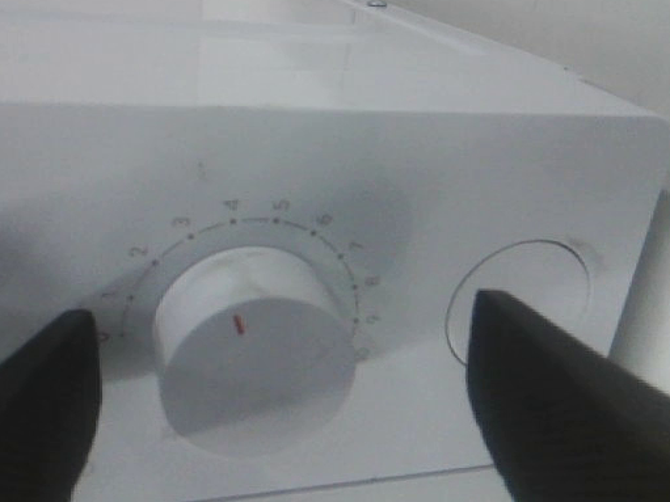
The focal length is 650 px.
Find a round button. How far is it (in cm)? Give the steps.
Position in the image: (251, 332)
Edges: (243, 247), (265, 452)
Size in pixels = √((265 - 243)² + (452 - 247)²) = 206 px
True size ≈ 3.9 cm
Depth = focal length · true size / size in pixels = 650 · 3.9 / 206 = 12.3 cm
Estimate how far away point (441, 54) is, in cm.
18.8
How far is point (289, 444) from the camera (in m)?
0.125
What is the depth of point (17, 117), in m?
0.109
